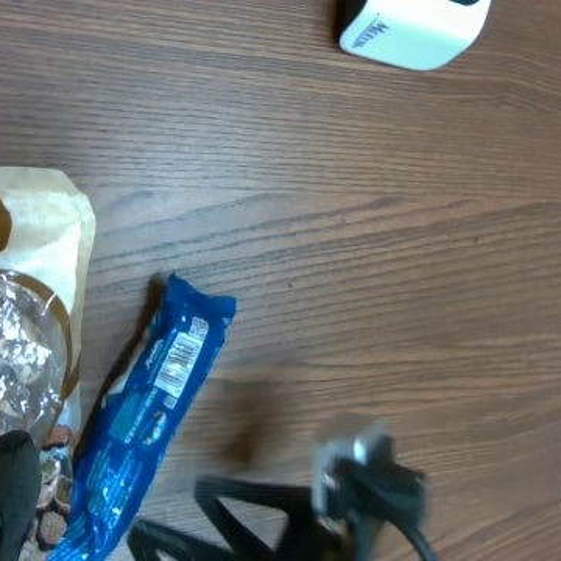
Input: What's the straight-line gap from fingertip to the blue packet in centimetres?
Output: 21.7 centimeters
